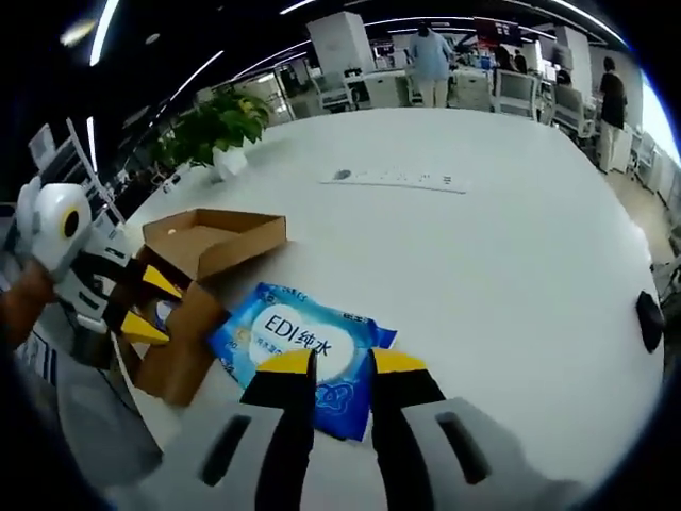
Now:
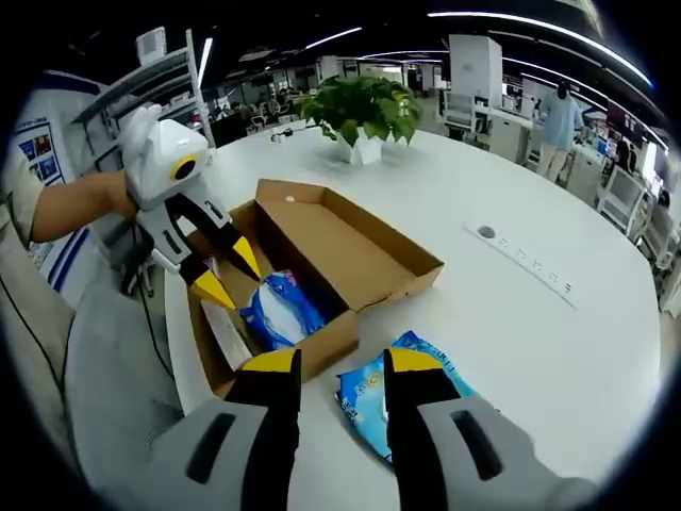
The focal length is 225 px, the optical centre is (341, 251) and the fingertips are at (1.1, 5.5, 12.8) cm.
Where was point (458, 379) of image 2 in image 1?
[315, 306]
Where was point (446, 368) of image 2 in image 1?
[300, 300]
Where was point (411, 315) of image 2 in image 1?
[272, 272]
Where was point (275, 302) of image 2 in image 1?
[168, 311]
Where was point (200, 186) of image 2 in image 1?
[95, 237]
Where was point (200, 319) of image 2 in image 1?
[133, 360]
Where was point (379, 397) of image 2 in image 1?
[247, 348]
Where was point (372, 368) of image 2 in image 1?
[233, 325]
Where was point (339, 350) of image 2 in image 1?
[214, 324]
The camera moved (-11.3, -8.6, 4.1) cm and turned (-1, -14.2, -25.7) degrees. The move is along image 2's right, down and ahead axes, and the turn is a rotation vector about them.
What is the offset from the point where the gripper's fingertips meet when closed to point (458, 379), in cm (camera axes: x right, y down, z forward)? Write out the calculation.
Same point in image 1: (315, 306)
Lens distortion: too large to triangulate
Depth by eye ≈ 17.9 cm
Right of the camera ≈ 11.9 cm
Down from the camera ≈ 13.0 cm
Offset = (right, down, depth) - fingertips = (11.9, 13.0, 17.9) - (1.1, 5.5, 12.8) = (10.8, 7.5, 5.1) cm
If I closed now, would that point be between the fingertips? no
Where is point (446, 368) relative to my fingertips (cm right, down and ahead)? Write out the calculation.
Same point in image 1: (300, 300)
Lens distortion: too large to triangulate
Depth by eye ≈ 19.1 cm
Right of the camera ≈ 10.8 cm
Down from the camera ≈ 12.1 cm
Offset = (right, down, depth) - fingertips = (10.8, 12.1, 19.1) - (1.1, 5.5, 12.8) = (9.7, 6.6, 6.3) cm
If I closed now, would that point be between the fingertips? no
